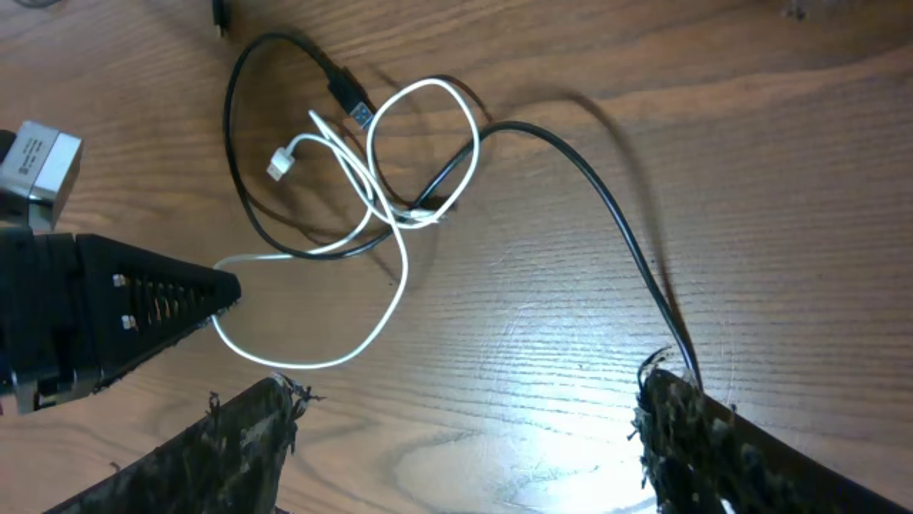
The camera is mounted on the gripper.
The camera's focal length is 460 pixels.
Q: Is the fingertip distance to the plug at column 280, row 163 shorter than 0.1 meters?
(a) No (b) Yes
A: a
